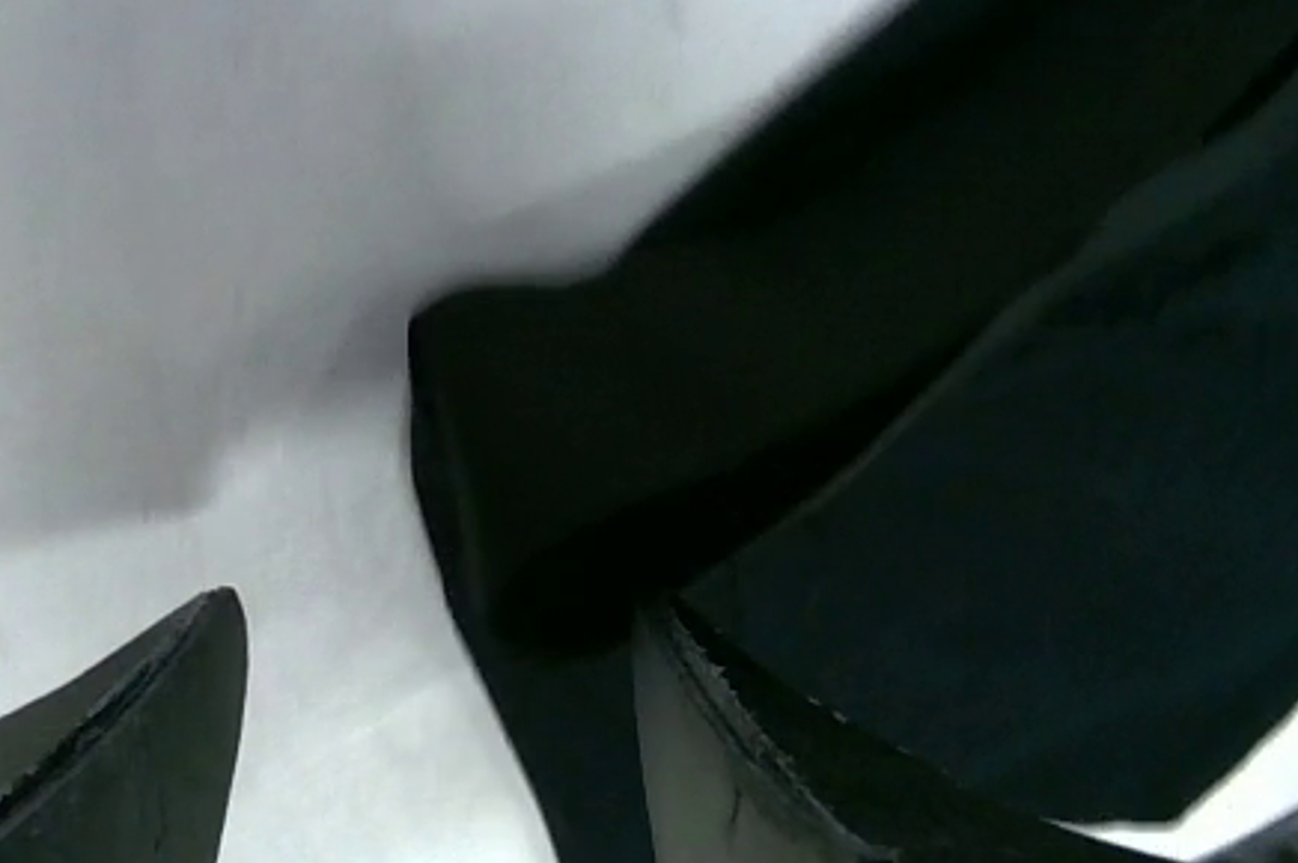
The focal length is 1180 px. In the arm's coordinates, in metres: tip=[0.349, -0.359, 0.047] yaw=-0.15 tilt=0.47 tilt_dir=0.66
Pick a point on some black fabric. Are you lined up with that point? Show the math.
Black fabric: at (623, 421)
Spot straight below the gripper: (383, 491)
Gap right in the image ≈ 0.030 m
Gap up in the image ≈ 0.017 m
Image right, in the arm's axes = (cos(yaw), sin(yaw)) = (cos(-0.15), sin(-0.15)) = (0.989, -0.149)
Image up, in the arm's axes = (-sin(yaw), cos(yaw)) = (0.149, 0.989)
Move = gap right * image right + gap up * image up = 0.030 * (0.989, -0.149) + 0.017 * (0.149, 0.989) = (0.032, 0.012) m
Goal = tip + move = (0.349, -0.359) + (0.032, 0.012) = (0.381, -0.347) m
Distance to move = sqrt(0.032^2 + 0.012^2) = 0.034 m
Lined up (within 0.02 m)? 0.034 >= 0.02, so no
